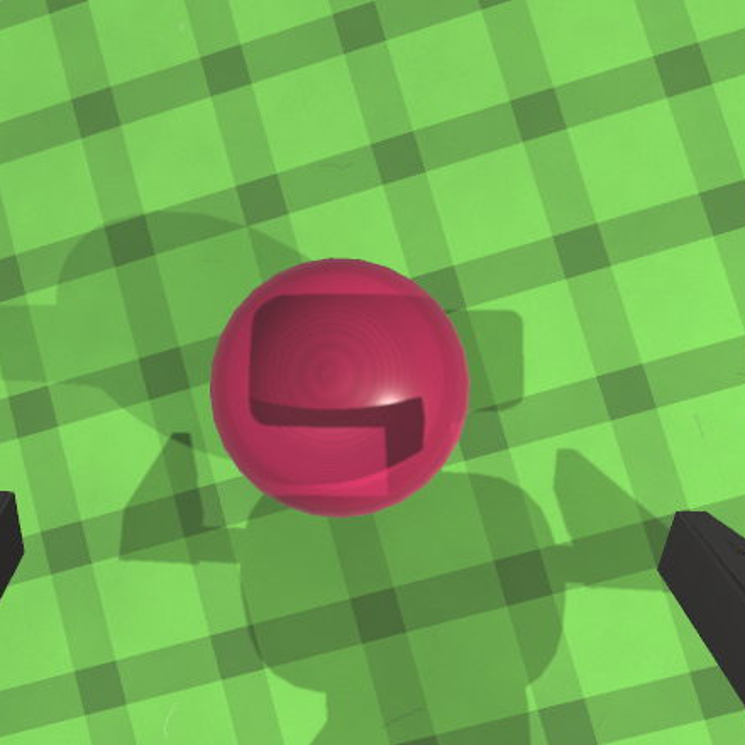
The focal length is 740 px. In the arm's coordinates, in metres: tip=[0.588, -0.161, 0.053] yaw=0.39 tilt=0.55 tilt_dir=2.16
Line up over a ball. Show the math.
Ball: pixel (339, 386)
Spot straight below the gripper: (356, 507)
Gap right in the picture ≈ -0.004 m
Gap up in the picture ≈ 0.027 m
Picture right, in the arm's axes = (cos(yaw), sin(yaw)) = (cos(0.39), sin(0.39)) = (0.925, 0.380)
Picture up, in the arm's axes = (-sin(yaw), cos(yaw)) = (-0.380, 0.925)
Move = gap right * picture right + gap up * picture up = -0.004 * (0.925, 0.380) + 0.027 * (-0.380, 0.925) = (-0.014, 0.023) m
Goal = tip + move = (0.588, -0.161) + (-0.014, 0.023) = (0.574, -0.138) m
Distance to move = sqrt((-0.014)^2 + 0.023^2) = 0.027 m
Lined up before moving (within 0.02 m)? 0.027 >= 0.02, so no
